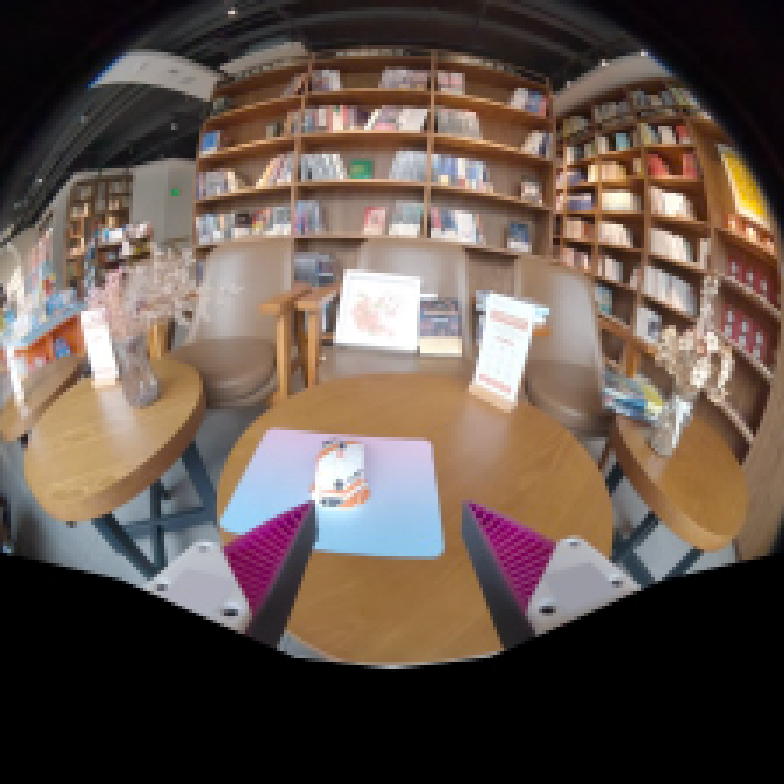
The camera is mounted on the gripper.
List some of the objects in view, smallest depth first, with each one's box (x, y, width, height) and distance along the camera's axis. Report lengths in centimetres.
1. round wooden side table: [217, 374, 395, 291]; 24.2 cm
2. pink blue mouse pad: [220, 427, 224, 133]; 35.1 cm
3. white sign stand: [469, 294, 67, 119]; 53.9 cm
4. brown leather chair: [168, 238, 140, 172]; 104.9 cm
5. book: [420, 298, 42, 59]; 107.0 cm
6. framed picture: [336, 270, 84, 84]; 108.1 cm
7. brown leather chair: [514, 256, 98, 182]; 109.5 cm
8. brown leather chair: [294, 238, 182, 147]; 111.4 cm
9. book: [350, 158, 24, 20]; 167.9 cm
10. book: [508, 220, 24, 32]; 179.9 cm
11. book: [360, 206, 25, 28]; 189.0 cm

